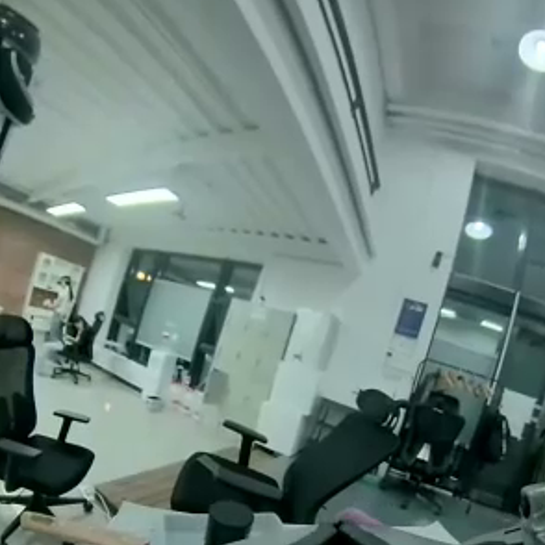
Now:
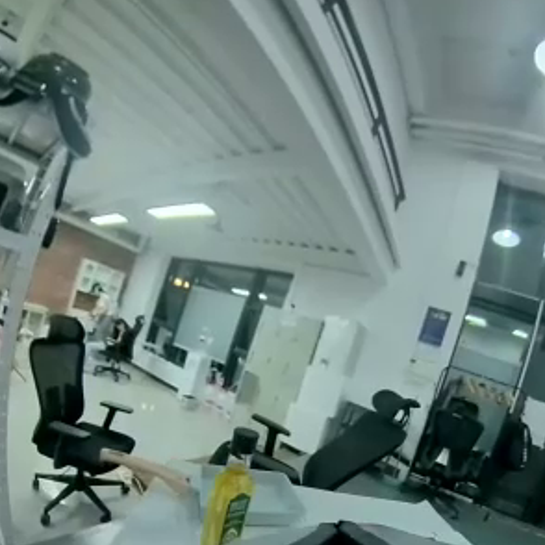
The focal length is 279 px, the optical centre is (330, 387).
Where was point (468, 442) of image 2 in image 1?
[448, 436]
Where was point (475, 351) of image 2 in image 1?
[452, 343]
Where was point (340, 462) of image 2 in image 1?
[329, 469]
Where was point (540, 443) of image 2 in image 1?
[518, 434]
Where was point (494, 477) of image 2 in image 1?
[473, 469]
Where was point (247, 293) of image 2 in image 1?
[213, 286]
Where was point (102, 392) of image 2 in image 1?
[59, 397]
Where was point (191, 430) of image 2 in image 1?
[157, 437]
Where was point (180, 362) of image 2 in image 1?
[144, 360]
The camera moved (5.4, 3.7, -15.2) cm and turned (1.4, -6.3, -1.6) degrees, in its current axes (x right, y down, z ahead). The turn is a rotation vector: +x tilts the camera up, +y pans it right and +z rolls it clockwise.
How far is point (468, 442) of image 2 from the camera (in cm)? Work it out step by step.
Match in image 1: (448, 436)
Lens distortion: too large to triangulate
Estimated depth: about 250.5 cm
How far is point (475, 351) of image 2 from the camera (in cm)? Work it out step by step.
Match in image 1: (452, 343)
Lens distortion: too large to triangulate
Estimated depth: about 326.3 cm
